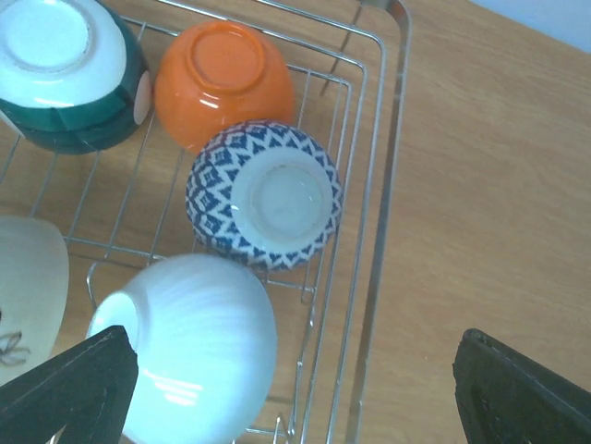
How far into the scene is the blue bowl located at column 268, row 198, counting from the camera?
around 9.0 in
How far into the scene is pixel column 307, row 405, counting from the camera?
around 11.7 in
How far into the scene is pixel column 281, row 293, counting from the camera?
around 12.3 in
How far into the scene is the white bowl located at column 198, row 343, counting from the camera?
around 7.4 in
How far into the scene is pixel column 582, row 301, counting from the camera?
around 14.4 in
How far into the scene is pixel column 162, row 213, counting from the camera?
around 12.0 in
